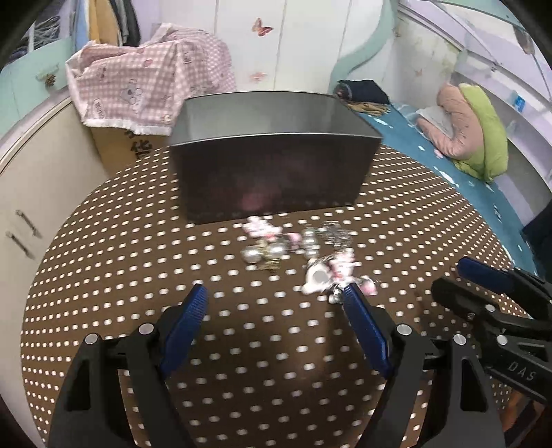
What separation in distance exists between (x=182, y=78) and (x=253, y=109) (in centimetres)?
50.9

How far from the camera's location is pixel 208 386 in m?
0.089

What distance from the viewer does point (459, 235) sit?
174 millimetres

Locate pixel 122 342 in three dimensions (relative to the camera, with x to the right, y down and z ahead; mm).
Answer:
(-63, 45, 61)

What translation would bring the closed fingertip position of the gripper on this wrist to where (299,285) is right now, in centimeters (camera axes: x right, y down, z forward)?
(1.4, 0.0, 0.1)

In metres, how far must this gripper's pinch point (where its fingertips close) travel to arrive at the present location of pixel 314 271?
0.026

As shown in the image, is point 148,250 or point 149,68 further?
point 149,68

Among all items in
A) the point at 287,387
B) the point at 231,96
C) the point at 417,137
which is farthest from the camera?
the point at 417,137

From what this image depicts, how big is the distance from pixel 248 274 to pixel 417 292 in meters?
0.126

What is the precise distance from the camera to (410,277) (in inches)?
5.51

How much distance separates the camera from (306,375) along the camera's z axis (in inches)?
3.85

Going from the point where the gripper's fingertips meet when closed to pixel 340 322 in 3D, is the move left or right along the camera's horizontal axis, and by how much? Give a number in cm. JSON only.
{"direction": "right", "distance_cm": 3.9}

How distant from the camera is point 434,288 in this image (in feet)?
0.371

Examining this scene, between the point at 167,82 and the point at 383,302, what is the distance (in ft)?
2.385

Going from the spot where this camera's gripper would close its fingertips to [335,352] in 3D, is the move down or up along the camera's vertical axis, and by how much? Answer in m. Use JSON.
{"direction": "down", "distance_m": 0.036}

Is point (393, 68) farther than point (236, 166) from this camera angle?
Yes

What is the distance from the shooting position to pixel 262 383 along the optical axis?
94 mm

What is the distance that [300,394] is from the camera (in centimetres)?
9.1

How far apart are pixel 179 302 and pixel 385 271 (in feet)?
0.468

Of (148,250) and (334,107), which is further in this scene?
(334,107)

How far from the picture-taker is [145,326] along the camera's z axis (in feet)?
0.224

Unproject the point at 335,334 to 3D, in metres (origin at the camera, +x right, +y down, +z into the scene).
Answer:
(0.035, 0.062, 0.114)

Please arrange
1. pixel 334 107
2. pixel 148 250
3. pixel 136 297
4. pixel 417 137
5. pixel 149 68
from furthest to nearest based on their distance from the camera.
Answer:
1. pixel 417 137
2. pixel 149 68
3. pixel 334 107
4. pixel 148 250
5. pixel 136 297

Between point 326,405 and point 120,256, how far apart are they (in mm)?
172

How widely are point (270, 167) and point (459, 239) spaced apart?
0.695 feet

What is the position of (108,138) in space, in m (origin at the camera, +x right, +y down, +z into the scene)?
(-0.671, -0.369, 0.586)

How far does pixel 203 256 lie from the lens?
5.46 inches
